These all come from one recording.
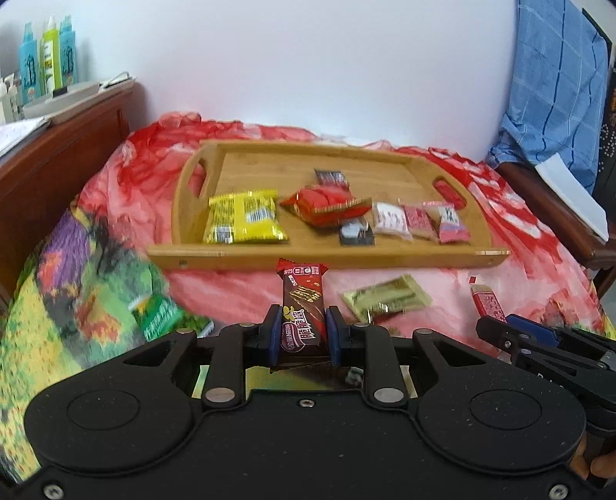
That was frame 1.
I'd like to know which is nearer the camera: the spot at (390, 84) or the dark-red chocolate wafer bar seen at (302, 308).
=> The dark-red chocolate wafer bar seen at (302, 308) is closest.
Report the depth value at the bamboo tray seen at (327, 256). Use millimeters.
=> Close to 245 mm.
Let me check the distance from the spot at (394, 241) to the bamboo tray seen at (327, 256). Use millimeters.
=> It's about 89 mm.
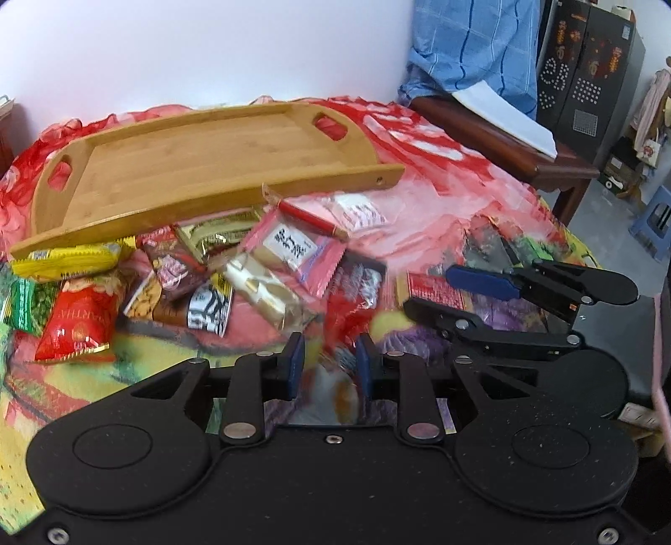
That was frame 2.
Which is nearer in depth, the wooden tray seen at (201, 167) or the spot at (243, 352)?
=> The spot at (243, 352) is closest.
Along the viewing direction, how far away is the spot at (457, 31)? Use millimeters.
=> Estimated at 593 mm.
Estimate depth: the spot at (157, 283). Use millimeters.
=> I'd say 185 mm.
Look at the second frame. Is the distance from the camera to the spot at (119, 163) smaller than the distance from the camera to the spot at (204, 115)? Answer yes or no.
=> Yes.
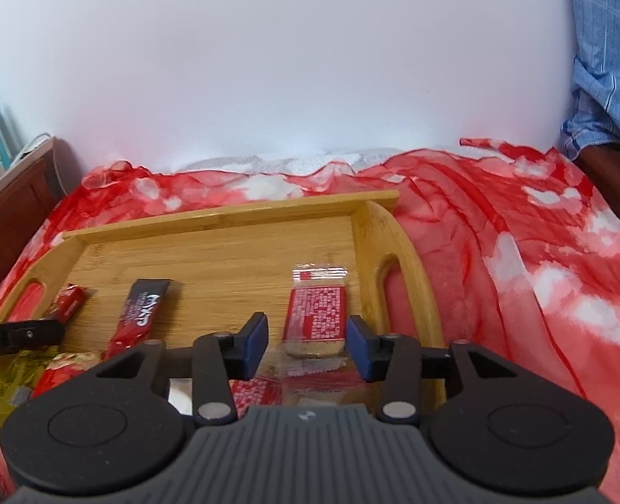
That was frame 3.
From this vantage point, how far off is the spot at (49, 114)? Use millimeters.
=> The depth is 445 mm.
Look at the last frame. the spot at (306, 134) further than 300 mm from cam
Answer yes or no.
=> Yes.
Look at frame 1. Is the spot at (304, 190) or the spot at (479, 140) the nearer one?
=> The spot at (304, 190), it seems.
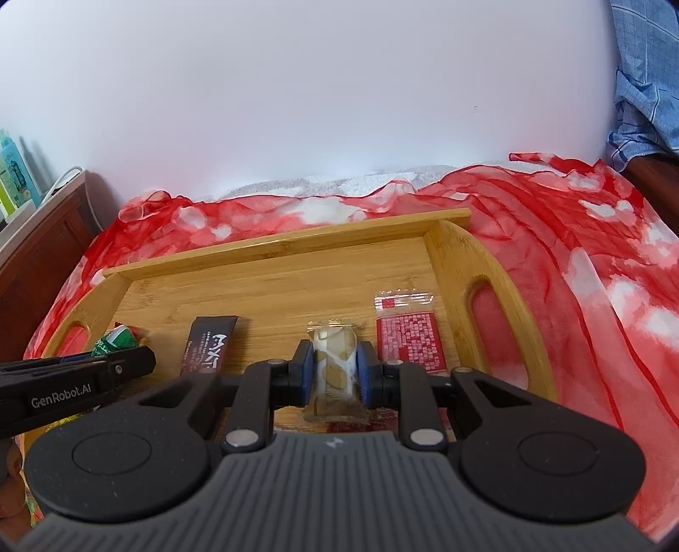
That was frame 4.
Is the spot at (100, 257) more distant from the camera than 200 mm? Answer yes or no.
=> Yes.
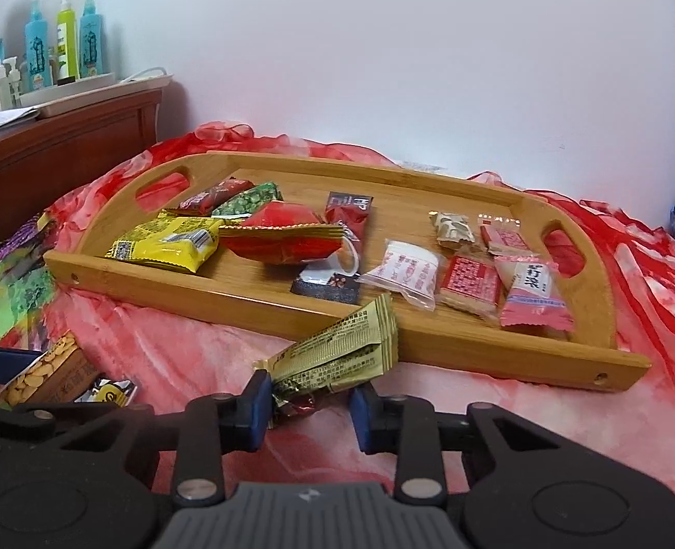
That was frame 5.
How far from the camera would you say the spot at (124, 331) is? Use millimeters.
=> 194 mm.
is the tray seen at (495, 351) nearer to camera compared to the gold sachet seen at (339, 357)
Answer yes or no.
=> No.
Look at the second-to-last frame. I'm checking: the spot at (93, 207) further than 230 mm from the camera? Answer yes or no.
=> Yes.
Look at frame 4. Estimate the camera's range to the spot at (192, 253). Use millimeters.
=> 283 mm or so.
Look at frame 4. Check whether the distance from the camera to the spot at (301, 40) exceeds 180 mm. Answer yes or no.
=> Yes.
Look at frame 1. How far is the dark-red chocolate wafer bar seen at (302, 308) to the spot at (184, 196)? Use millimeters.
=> Estimated: 201 mm.
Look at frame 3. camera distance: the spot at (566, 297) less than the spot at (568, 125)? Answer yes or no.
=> Yes.
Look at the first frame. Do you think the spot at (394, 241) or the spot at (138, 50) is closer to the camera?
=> The spot at (394, 241), I think.
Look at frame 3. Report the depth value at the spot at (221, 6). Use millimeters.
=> Maybe 344 mm.
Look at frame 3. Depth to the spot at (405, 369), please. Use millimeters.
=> It's about 76 mm away.
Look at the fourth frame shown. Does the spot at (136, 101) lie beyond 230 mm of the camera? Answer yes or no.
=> Yes.
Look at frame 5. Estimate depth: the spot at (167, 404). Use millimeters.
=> Estimated at 160 mm.
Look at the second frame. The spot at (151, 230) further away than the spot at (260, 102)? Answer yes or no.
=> No.
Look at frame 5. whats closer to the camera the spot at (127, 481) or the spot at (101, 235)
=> It looks like the spot at (127, 481) is nearer.
